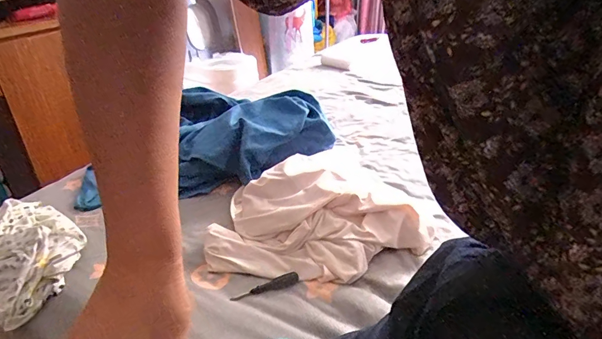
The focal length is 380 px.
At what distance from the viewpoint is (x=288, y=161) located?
2.317 feet

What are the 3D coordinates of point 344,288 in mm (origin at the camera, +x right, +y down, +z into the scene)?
(61, 171, 563)

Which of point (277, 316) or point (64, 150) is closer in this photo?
point (277, 316)

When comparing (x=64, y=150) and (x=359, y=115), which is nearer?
(x=359, y=115)

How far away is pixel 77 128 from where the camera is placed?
1.266 meters

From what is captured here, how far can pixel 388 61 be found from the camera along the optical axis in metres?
1.515

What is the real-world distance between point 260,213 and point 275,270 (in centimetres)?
10.6

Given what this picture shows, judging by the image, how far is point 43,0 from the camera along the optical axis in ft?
3.913

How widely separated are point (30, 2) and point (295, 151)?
3.450 feet

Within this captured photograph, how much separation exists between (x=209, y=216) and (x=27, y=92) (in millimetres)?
745

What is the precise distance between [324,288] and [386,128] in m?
0.594

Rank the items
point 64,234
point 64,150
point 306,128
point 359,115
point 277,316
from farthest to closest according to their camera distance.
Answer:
point 64,150
point 359,115
point 306,128
point 64,234
point 277,316

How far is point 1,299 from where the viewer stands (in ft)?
1.678

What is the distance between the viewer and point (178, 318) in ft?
0.696

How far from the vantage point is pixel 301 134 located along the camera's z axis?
824mm

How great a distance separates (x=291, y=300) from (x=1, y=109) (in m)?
1.302

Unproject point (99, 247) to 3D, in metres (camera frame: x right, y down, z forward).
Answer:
(-0.346, 0.133, 0.622)

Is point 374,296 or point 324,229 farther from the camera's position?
point 324,229

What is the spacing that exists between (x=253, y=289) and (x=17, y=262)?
361 millimetres

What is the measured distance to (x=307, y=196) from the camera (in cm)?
64.8

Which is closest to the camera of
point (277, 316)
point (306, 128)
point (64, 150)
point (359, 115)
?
point (277, 316)

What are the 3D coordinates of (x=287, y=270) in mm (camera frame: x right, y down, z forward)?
(-21, 152, 580)

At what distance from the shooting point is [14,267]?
53.3 centimetres
